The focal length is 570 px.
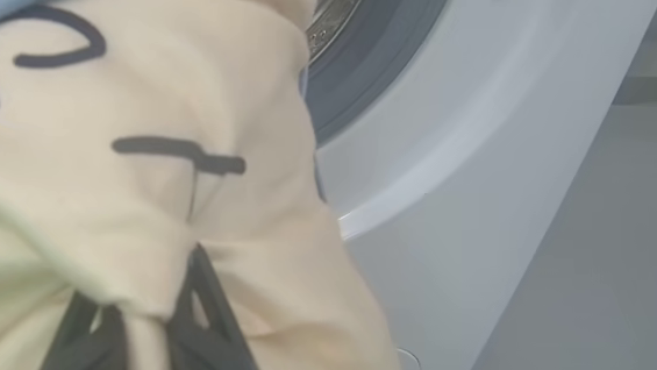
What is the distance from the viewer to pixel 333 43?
0.389 metres

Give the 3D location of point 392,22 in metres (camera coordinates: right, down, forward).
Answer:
(0.038, -0.100, 0.375)

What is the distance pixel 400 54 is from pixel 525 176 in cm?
13.8

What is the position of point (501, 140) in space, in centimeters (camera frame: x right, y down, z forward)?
(11.2, -3.0, 43.1)

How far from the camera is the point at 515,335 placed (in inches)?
30.14

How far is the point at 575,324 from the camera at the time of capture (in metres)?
0.807

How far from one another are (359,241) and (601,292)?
536 millimetres

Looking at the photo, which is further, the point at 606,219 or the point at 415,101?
the point at 606,219

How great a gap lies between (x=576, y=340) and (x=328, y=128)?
0.521 meters

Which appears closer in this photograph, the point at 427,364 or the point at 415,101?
the point at 415,101

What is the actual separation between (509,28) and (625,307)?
1.897 feet

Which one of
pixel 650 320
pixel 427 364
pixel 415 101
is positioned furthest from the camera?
pixel 650 320

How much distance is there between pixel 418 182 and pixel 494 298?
6.11 inches

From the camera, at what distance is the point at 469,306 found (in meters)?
0.537

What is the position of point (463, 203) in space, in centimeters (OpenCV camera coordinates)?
(9.3, 1.3, 45.8)

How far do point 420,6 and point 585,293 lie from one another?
0.609m

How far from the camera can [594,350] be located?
0.773 m

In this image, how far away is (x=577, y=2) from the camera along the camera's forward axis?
15.14 inches

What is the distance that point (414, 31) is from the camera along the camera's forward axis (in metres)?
0.380

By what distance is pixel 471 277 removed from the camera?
1.684ft

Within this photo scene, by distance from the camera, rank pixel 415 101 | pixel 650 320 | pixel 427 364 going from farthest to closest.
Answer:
pixel 650 320
pixel 427 364
pixel 415 101

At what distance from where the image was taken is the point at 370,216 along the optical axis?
1.460 ft

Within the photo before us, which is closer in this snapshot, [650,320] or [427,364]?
[427,364]
